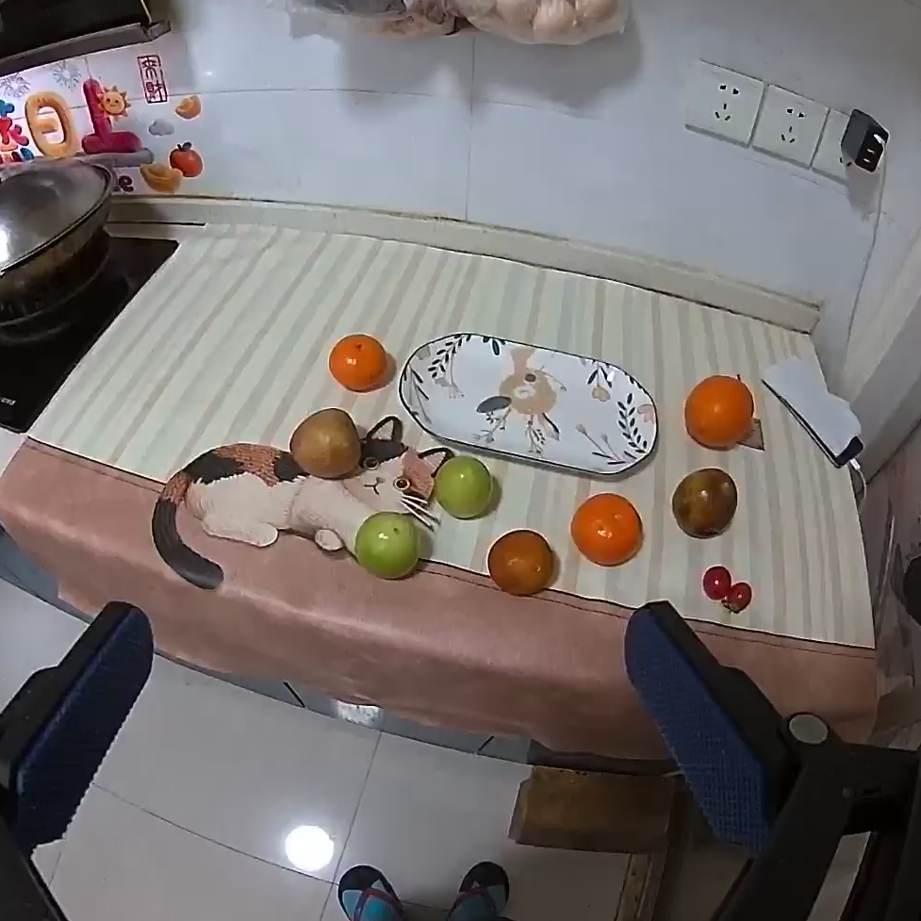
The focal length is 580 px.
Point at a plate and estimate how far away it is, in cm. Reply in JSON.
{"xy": [488, 394], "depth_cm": 62.8}
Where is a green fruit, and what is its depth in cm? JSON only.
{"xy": [389, 538], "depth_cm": 47.3}
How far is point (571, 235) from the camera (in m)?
0.75
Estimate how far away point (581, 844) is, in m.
0.79
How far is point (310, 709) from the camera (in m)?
1.12
